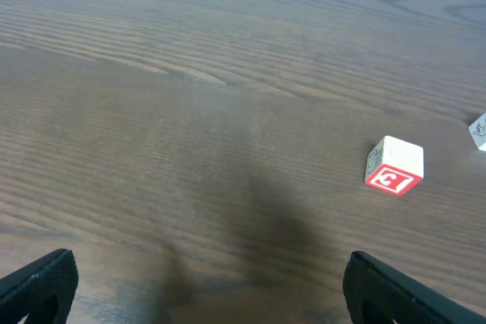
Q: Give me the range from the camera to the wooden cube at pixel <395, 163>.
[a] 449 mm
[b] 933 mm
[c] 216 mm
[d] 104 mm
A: [c]
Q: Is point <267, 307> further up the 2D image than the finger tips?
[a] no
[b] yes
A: [a]
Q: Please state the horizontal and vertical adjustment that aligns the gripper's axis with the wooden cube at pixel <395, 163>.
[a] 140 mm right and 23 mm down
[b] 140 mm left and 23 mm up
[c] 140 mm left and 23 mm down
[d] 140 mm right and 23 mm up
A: [a]
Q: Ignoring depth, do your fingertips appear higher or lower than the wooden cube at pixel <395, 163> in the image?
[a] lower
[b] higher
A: [a]
